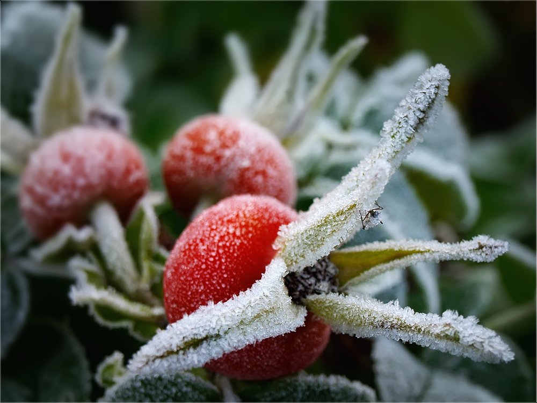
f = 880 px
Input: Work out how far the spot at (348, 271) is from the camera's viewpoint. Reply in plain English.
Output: The distance between the lens and the spot at (348, 271) is 9.8 cm.
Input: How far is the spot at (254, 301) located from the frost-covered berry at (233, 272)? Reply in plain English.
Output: The estimated distance from the frost-covered berry at (233, 272) to the spot at (254, 301) is 0.7 cm.
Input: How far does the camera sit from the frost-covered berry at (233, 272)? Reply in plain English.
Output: Seen from the camera, the frost-covered berry at (233, 272) lies at a depth of 9.4 cm.
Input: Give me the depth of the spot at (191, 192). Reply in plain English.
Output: The spot at (191, 192) lies at roughly 11.7 cm from the camera.
